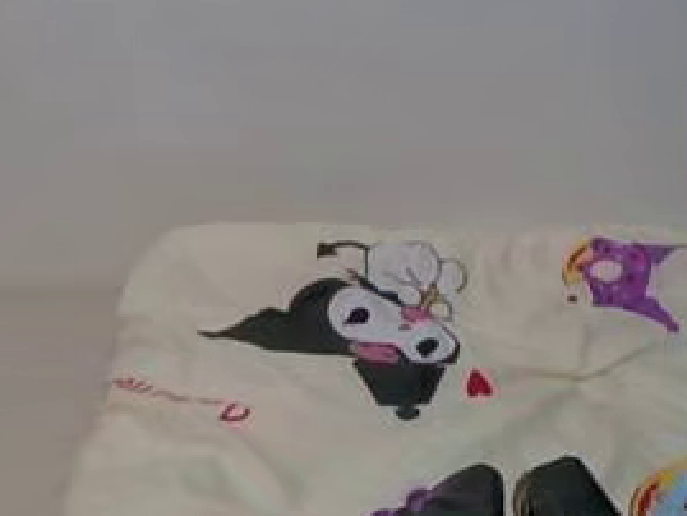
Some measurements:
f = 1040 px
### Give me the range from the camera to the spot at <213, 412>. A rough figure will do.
30 in

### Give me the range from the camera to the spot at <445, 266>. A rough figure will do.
37 in

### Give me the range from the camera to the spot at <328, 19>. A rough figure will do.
37 in

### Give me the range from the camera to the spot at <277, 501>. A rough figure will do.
26 in

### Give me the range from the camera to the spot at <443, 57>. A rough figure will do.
38 in

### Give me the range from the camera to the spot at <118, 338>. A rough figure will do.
35 in

